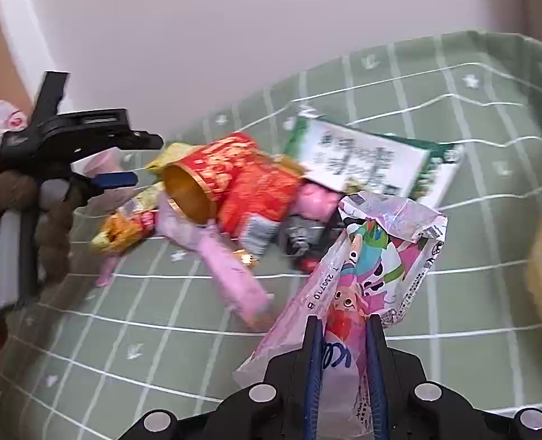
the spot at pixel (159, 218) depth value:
33.0 cm
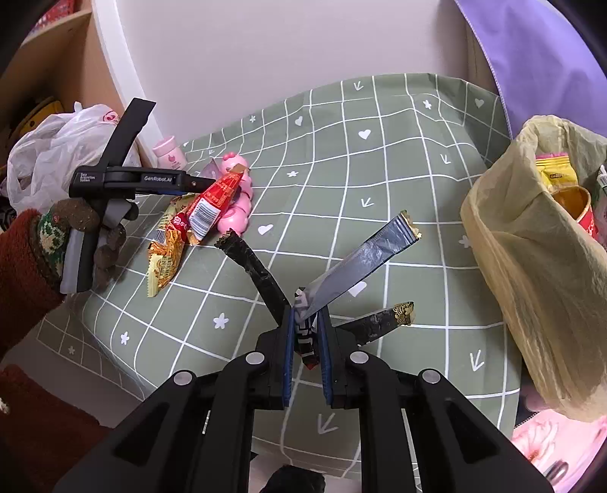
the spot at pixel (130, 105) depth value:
14.7 cm
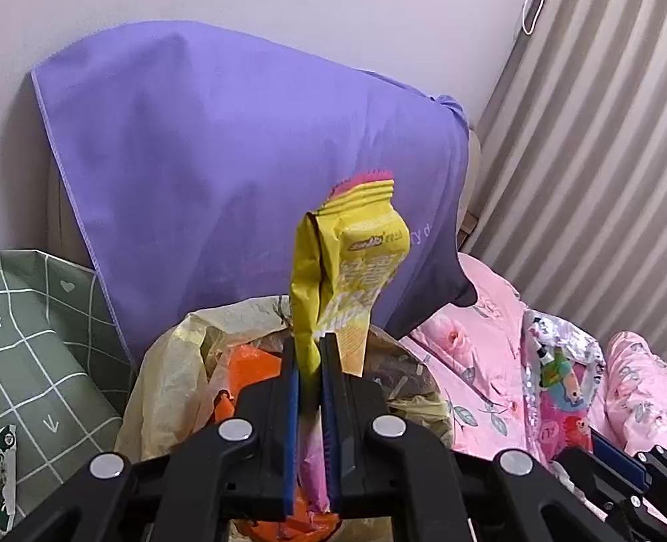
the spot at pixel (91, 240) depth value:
28.6 cm
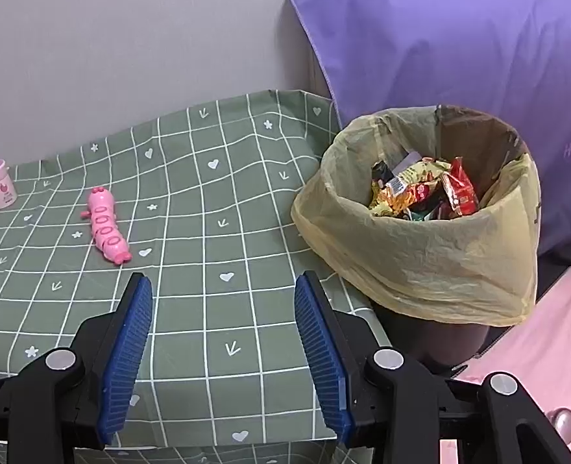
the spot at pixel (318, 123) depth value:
57.9 cm
